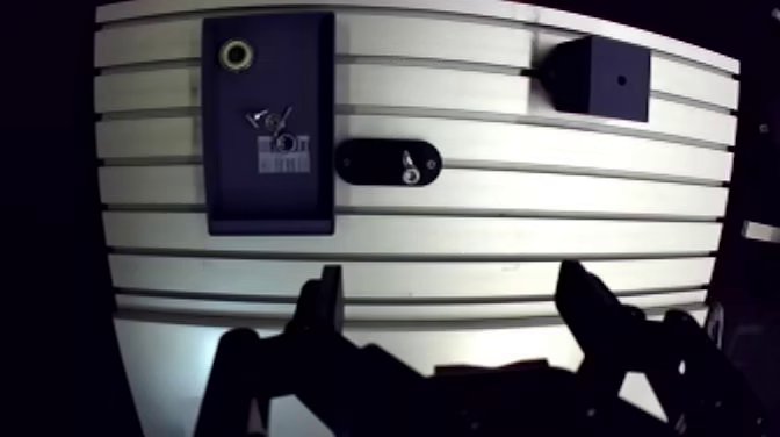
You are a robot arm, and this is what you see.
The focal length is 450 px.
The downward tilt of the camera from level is 74°.
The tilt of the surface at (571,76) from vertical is 6°.
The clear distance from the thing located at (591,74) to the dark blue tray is 209 millimeters.
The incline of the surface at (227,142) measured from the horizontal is 3°.
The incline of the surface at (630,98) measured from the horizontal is 1°.
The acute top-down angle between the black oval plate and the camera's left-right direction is 1°.
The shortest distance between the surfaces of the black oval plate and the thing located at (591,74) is 130 millimeters.
